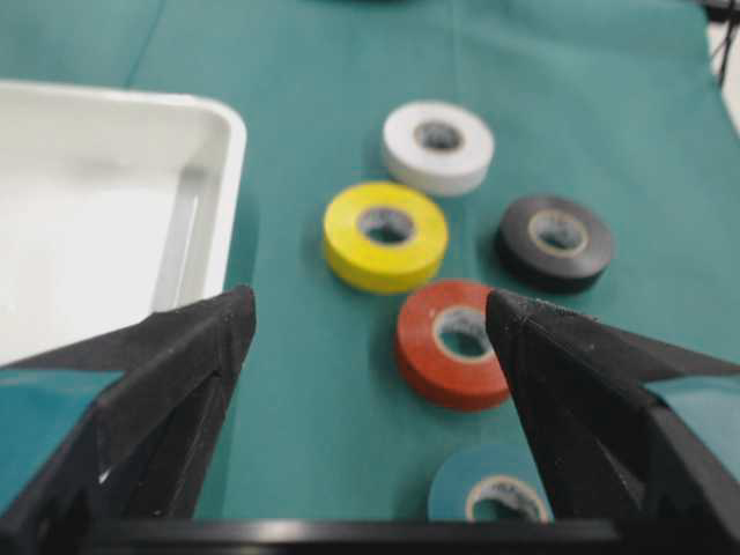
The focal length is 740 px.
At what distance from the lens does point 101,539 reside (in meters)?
0.090

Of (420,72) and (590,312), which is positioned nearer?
(590,312)

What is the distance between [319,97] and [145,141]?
14.2 centimetres

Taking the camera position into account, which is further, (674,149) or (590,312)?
(674,149)

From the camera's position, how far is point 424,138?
1.641 feet

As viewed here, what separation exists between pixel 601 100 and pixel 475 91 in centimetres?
10.4

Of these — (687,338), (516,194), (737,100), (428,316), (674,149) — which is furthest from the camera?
(737,100)

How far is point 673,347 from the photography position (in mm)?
119

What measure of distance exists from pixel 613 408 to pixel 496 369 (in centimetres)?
27.1

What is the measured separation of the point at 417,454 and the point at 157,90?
32.5 centimetres

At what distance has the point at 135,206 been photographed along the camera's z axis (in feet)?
1.440

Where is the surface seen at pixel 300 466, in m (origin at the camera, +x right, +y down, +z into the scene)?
(-0.027, 0.090, 0.343)

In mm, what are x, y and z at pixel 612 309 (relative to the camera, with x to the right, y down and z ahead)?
(151, 21, 436)

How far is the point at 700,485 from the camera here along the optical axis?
0.086 metres

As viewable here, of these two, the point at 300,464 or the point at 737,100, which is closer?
the point at 300,464

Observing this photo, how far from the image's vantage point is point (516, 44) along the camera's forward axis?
628mm

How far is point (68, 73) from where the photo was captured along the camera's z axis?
52.5 centimetres

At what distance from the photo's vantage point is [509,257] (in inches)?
17.27

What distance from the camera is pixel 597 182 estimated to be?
51.5 centimetres

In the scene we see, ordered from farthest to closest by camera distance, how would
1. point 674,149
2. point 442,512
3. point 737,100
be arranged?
point 737,100
point 674,149
point 442,512

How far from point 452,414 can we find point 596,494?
0.832ft

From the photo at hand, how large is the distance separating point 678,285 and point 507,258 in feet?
0.367

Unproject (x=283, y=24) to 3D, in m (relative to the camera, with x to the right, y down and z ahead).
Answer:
(-0.061, -0.204, 0.604)
